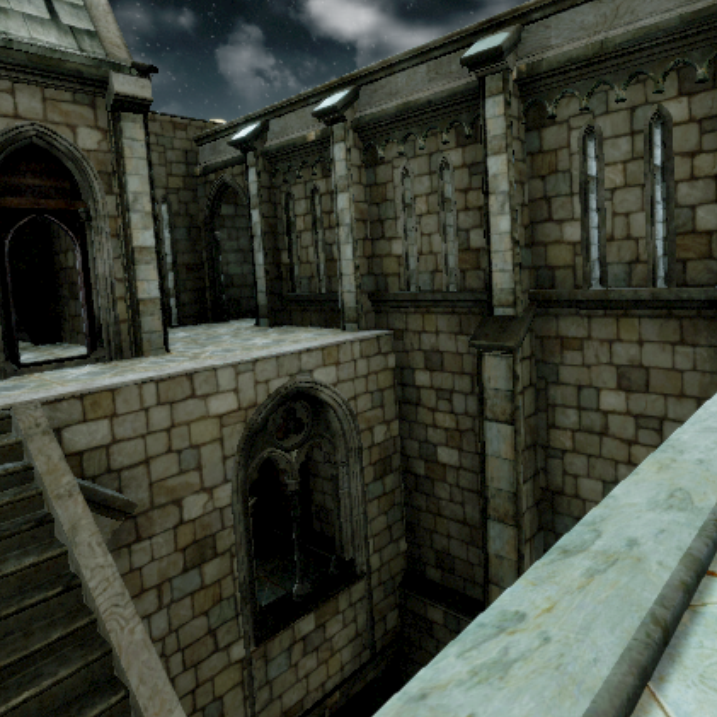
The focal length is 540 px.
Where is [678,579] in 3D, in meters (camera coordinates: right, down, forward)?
(1.23, 0.84, 2.06)

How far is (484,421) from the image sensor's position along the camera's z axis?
9050 mm

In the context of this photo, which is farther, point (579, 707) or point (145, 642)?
point (145, 642)

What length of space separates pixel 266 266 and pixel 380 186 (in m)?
3.87

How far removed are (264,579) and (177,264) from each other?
835 centimetres

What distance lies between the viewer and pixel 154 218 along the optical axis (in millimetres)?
9934

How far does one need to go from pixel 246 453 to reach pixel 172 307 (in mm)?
7867

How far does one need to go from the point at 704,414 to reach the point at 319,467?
10614 mm

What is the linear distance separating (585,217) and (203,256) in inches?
437

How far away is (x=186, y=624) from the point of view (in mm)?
8582

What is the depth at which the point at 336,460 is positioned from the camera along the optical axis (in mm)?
10694

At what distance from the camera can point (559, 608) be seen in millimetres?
1979

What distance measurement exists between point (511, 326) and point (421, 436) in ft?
11.5

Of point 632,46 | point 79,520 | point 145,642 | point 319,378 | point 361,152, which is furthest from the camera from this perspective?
point 361,152

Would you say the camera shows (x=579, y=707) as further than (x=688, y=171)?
No

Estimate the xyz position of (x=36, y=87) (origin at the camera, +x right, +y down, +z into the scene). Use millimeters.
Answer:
(-4919, -4210, 8541)

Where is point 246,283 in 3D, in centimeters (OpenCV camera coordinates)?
(-334, -235, 1679)

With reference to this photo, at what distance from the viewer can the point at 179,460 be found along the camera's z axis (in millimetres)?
8267

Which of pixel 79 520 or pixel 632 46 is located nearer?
pixel 79 520

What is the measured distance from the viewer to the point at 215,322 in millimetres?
15730

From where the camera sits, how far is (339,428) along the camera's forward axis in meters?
10.6

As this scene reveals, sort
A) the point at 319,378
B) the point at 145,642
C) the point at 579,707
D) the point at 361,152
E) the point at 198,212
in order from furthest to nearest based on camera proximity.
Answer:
the point at 198,212 → the point at 361,152 → the point at 319,378 → the point at 145,642 → the point at 579,707

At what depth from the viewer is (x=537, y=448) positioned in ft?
29.9
